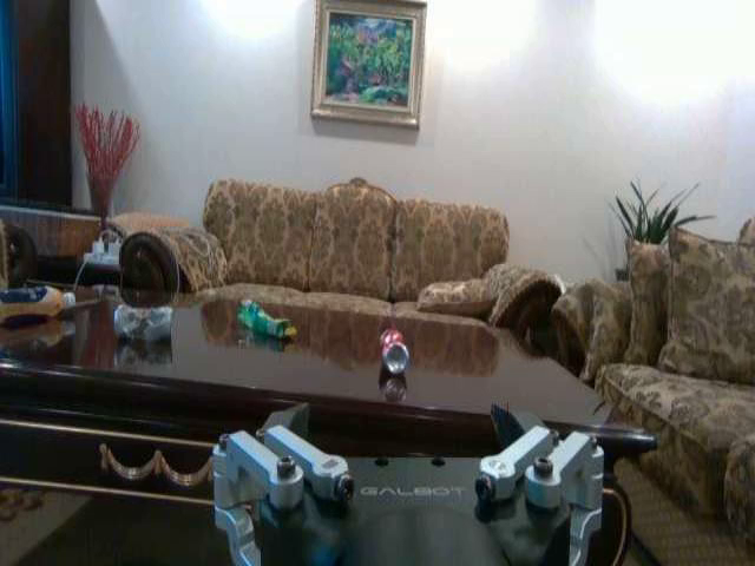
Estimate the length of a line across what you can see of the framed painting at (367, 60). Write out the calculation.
True size ~ 78.7 cm
Edge pixels: (314, 58), (423, 64)
Size in the image = sqrt((423 - 314)**2 + (64 - 58)**2) = 109 px
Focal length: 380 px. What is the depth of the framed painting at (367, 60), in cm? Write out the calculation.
Depth = focal length * true size / size in the image = 380 * 78.7 / 109 = 274.4 cm
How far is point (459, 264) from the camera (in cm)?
248.4
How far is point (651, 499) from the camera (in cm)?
117.5
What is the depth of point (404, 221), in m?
2.557
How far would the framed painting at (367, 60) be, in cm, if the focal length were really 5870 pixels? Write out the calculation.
Depth = focal length * true size / size in the image = 5870 * 78.7 / 109 = 4238.2 cm
